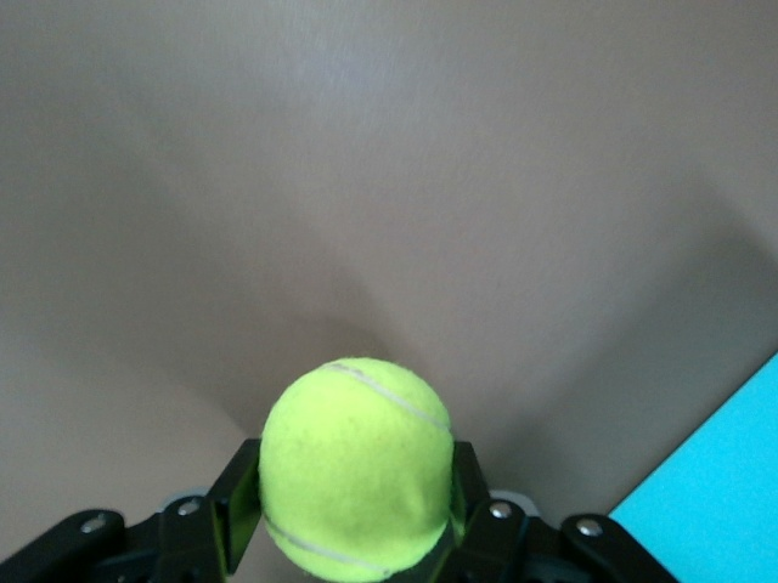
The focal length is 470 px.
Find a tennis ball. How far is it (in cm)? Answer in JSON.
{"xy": [358, 446], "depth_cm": 12.9}
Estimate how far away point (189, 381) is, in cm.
18.6
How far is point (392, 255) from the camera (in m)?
0.182
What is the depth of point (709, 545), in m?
0.193
